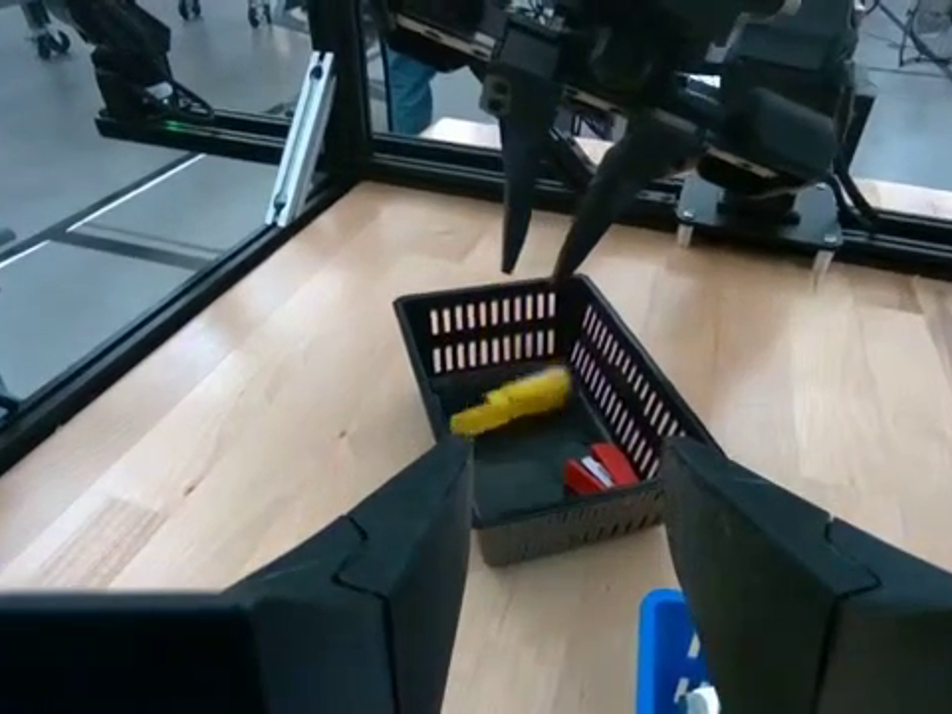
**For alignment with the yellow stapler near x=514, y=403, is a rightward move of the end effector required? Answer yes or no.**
no

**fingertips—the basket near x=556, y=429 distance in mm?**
233 millimetres

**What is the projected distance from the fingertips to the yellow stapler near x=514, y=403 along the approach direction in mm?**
212 millimetres

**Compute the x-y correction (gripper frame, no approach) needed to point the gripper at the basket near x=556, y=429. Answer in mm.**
right 12 millimetres, then down 100 millimetres

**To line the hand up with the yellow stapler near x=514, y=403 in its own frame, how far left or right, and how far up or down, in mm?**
left 10 millimetres, then down 86 millimetres

